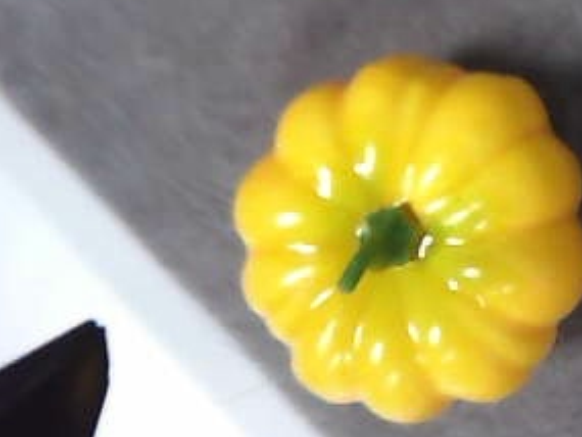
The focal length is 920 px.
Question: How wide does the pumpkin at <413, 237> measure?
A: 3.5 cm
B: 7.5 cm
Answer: B

